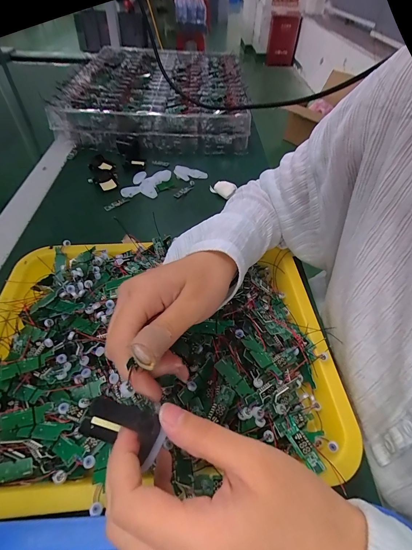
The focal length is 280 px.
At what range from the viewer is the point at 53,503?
0.635 feet

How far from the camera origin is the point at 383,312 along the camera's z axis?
0.22 meters

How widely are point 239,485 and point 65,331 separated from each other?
0.21m

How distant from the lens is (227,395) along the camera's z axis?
0.23m

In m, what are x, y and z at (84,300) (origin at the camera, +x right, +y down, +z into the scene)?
(-0.122, 0.026, 0.285)

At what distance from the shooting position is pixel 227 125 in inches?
22.79

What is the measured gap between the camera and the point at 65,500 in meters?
0.20

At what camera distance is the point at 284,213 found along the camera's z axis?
314 mm

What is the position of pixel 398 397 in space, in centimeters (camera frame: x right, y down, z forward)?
(14.6, 9.3, 21.7)

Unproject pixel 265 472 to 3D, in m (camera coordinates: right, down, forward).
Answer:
(0.028, 0.093, 0.134)

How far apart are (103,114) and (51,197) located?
21.2 centimetres

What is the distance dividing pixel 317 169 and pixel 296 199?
0.04m

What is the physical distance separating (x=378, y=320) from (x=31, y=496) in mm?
285

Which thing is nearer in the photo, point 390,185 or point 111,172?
point 390,185

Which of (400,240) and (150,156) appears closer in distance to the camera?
(400,240)

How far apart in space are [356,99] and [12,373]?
368 mm

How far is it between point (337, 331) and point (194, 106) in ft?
1.75

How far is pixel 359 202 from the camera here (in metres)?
0.24

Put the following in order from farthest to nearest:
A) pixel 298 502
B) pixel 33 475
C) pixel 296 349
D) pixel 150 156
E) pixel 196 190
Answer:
pixel 150 156
pixel 196 190
pixel 296 349
pixel 33 475
pixel 298 502

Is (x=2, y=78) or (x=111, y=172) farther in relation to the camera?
(x=2, y=78)

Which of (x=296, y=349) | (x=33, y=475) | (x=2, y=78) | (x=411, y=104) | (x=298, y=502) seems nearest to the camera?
(x=298, y=502)

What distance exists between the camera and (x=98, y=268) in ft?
1.00

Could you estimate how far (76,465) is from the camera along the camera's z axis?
0.21m
